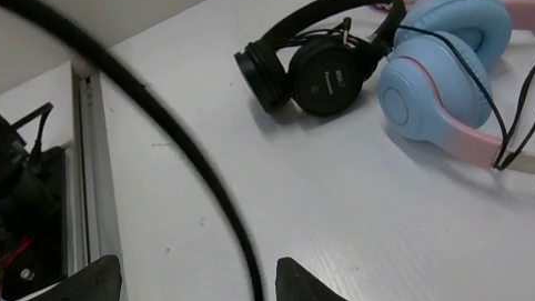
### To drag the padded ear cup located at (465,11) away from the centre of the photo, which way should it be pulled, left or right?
right

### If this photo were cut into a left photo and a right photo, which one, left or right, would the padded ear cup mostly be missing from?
left

